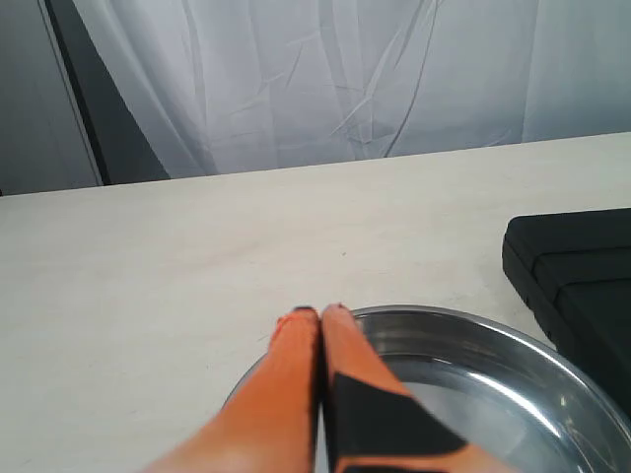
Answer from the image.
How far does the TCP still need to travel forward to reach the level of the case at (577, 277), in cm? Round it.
15 centimetres ahead.

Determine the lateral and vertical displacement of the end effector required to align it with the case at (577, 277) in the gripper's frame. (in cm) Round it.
In the gripper's frame, pointing the fingers straight at the case at (577, 277) calls for a shift of 15 centimetres right and 6 centimetres down.

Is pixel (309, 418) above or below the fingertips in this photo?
Pixel (309, 418) appears below the fingertips in the photo.

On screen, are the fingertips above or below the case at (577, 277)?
In the photo, the fingertips are below the case at (577, 277).

